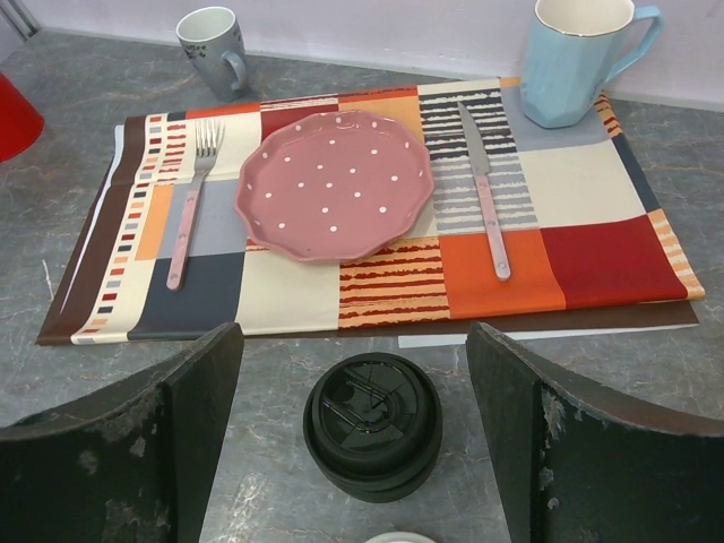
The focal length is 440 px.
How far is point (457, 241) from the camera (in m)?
0.403
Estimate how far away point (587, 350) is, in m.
0.340
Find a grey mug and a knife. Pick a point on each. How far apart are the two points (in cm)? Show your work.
Grey mug: at (209, 34), depth ≈ 51.5 cm
Knife: at (476, 149), depth ≈ 45.7 cm
Difference in the image plane ≈ 33.4 cm
Depth difference = 51.5 - 45.7 = 5.8 cm
Distance = √(difference in the image plane² + depth difference²) = √(33.4² + 5.8²) = 33.9 cm
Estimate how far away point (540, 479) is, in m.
0.092
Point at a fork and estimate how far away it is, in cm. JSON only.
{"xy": [209, 135], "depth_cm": 51.7}
